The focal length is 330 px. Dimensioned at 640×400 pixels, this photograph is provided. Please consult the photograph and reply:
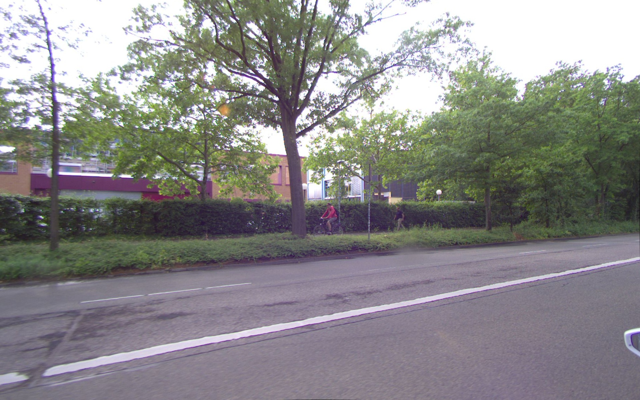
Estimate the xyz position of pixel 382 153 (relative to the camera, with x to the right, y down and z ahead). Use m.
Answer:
(4.29, -3.38, 23.35)

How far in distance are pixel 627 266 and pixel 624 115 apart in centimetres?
2204

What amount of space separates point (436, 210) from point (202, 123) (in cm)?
1882

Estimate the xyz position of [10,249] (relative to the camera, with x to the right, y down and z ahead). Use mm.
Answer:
(-8214, 1187, 8649)

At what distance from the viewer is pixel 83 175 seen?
2738 cm

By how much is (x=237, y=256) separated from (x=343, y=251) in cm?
377

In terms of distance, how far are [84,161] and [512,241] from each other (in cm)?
4296

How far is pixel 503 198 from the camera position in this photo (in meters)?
18.6

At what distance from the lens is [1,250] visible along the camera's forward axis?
818 cm

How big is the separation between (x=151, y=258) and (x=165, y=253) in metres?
0.37

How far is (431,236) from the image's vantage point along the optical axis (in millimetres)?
14646

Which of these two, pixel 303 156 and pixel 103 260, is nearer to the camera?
pixel 103 260

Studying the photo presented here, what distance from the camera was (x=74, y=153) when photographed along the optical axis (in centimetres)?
1080

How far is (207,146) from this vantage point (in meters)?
20.8

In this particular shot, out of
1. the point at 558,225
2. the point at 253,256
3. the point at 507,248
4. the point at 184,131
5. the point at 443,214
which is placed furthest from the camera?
the point at 443,214

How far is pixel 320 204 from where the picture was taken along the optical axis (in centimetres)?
2175

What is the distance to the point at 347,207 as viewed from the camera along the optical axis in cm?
2369

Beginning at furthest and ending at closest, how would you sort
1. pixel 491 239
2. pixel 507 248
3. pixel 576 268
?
pixel 491 239 → pixel 507 248 → pixel 576 268

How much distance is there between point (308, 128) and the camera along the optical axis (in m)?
14.5

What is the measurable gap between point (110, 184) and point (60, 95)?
74.0ft

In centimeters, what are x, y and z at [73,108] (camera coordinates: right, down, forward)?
(-754, -273, 992)

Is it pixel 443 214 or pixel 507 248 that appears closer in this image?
pixel 507 248

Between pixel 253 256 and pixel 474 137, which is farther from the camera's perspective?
pixel 474 137
